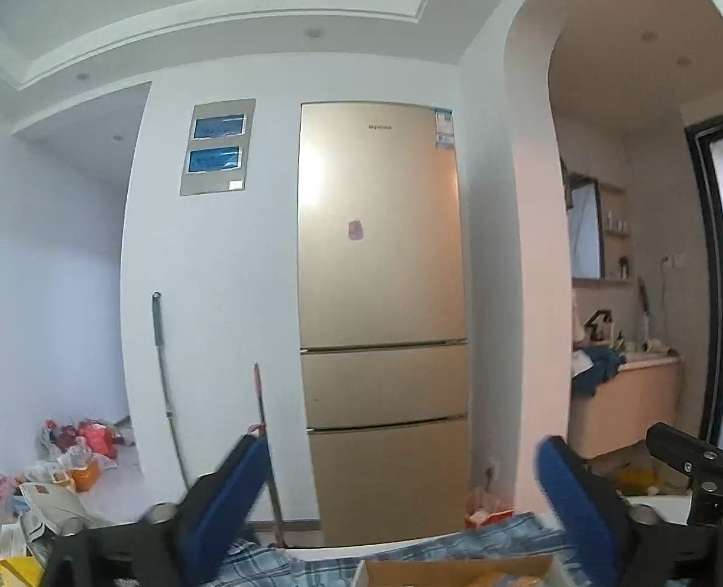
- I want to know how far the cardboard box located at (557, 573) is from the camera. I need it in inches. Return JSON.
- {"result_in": 10.8}
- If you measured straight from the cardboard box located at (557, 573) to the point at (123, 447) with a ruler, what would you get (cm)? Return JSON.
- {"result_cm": 328.1}
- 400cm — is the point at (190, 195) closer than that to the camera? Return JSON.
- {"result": true}
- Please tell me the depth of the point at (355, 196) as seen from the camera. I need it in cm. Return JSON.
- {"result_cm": 109.9}
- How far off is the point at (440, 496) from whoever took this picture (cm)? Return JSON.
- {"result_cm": 106.3}
